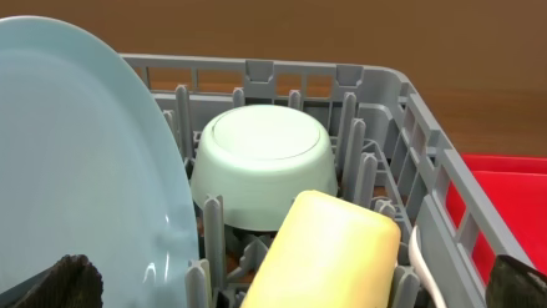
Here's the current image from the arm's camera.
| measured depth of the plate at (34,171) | 16.7 cm |
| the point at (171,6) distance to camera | 56.1 cm |
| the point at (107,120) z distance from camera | 21.6 cm |
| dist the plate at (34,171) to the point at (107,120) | 5.6 cm |
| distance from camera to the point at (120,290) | 22.0 cm |
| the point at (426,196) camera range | 30.5 cm |
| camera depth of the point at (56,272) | 8.4 cm |
